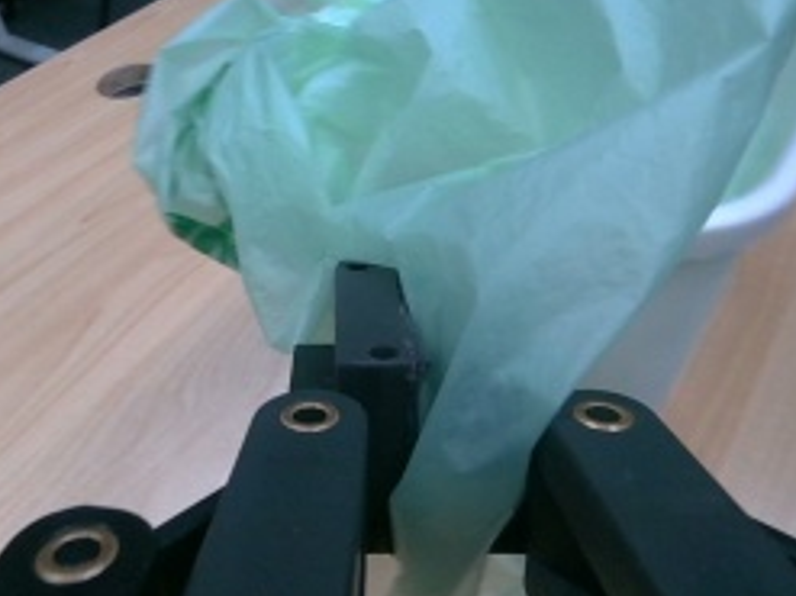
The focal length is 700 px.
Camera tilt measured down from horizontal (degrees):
46
